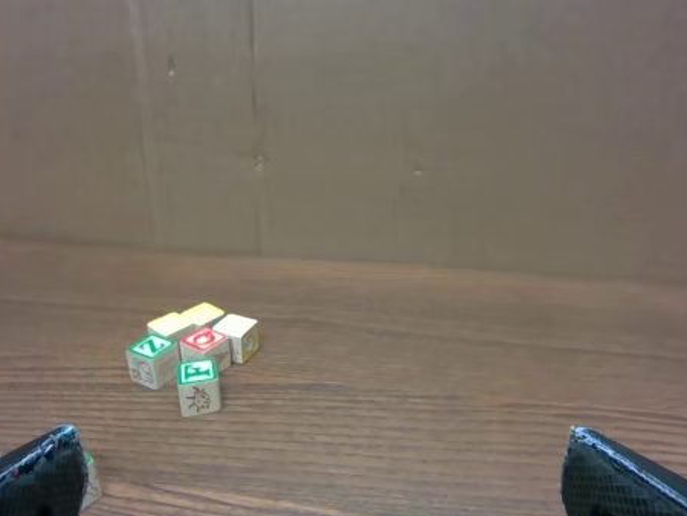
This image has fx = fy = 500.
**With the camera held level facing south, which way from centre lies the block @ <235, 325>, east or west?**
East

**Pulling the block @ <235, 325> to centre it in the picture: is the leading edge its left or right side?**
Right

